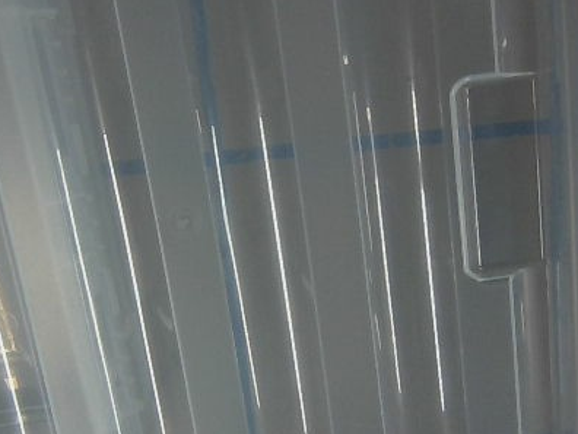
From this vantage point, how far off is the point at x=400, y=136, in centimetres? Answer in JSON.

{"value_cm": 46.3}

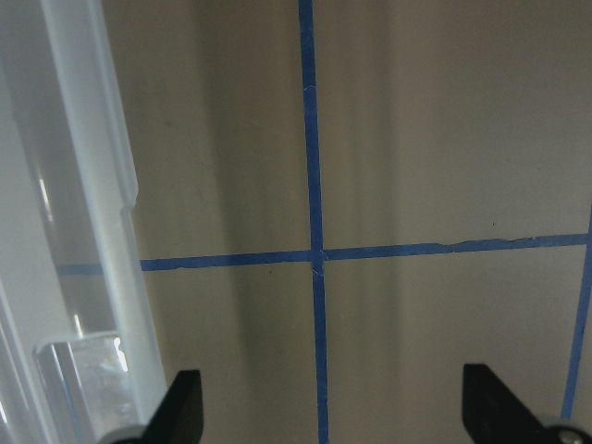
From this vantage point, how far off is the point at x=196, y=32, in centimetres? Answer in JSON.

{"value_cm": 31.2}

